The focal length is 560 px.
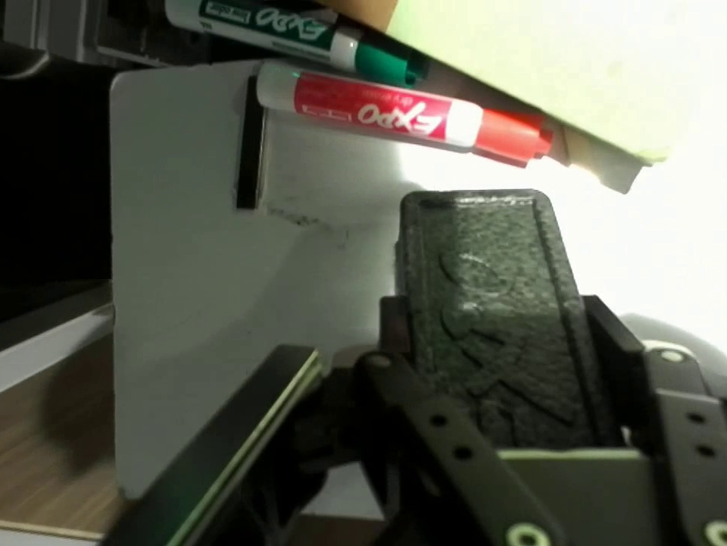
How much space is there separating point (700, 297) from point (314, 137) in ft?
0.56

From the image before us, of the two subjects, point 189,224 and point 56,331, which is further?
point 56,331

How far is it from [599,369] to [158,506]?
10.7 centimetres

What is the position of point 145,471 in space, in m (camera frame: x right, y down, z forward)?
(-0.103, 0.094, 0.270)

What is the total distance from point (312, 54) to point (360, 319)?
0.381ft

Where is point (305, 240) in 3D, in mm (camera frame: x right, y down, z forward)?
(-26, -15, 250)

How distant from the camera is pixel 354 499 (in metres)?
0.24

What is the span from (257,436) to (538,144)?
0.17 meters

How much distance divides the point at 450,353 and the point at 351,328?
0.359 ft

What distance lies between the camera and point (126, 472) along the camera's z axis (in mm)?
273

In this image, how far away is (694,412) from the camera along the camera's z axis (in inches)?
3.68

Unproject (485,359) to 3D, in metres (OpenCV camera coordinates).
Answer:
(0.030, 0.022, 0.138)

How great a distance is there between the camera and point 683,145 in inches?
8.13

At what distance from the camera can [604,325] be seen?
0.14 m

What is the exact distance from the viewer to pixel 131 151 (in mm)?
273

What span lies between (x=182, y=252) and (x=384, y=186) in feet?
0.33

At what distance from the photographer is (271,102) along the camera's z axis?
9.65 inches

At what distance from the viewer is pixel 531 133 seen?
0.21m

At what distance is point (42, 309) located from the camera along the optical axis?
1.32 meters
